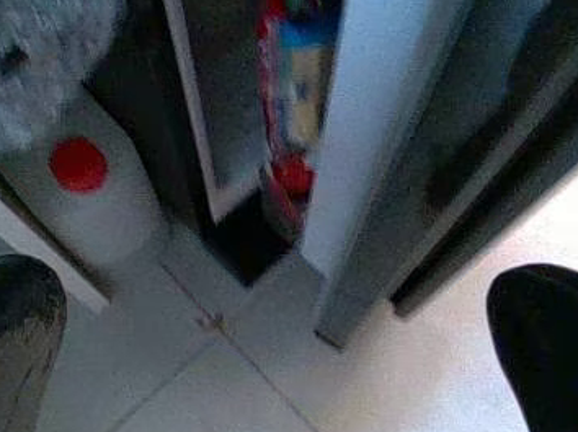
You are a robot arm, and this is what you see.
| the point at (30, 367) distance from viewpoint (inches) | 3.3 |
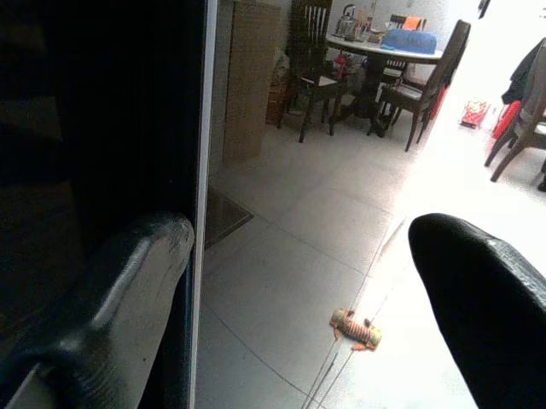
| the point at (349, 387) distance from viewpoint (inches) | 36.9 |
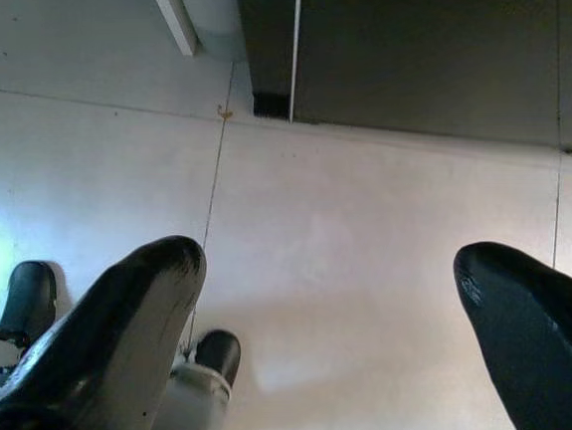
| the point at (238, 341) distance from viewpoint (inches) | 25.4 |
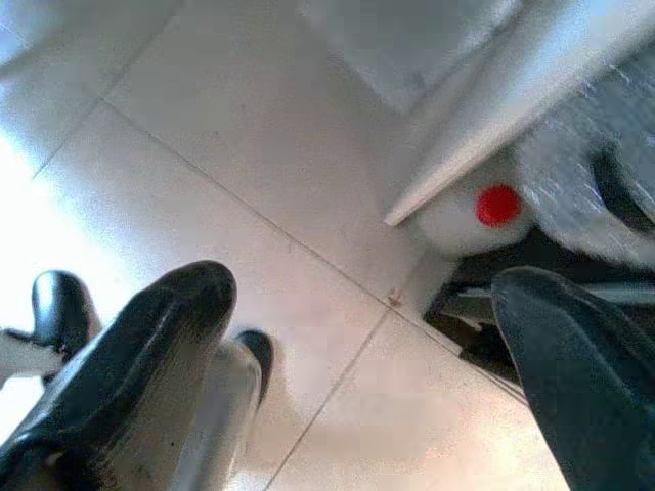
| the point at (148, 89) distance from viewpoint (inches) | 26.6 |
